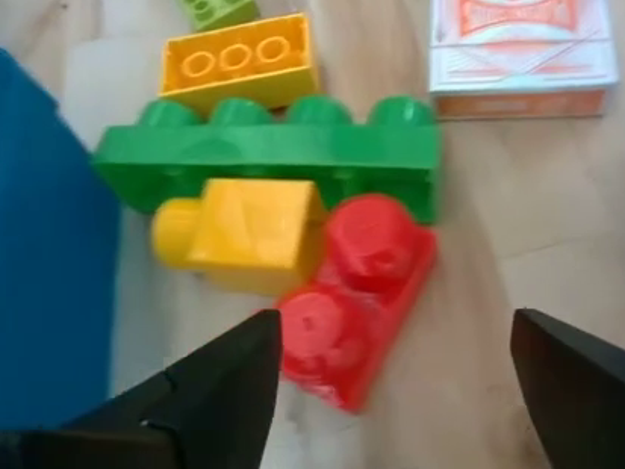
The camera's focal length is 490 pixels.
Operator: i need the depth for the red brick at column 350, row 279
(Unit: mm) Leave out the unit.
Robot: 143
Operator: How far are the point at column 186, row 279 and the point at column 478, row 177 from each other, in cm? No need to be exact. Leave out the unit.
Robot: 12
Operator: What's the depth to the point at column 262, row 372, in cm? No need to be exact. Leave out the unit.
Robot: 9
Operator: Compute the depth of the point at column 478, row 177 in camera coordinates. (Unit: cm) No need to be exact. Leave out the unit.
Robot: 18
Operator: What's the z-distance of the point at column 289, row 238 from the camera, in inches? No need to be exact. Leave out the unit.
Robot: 6
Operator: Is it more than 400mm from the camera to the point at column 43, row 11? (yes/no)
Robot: no
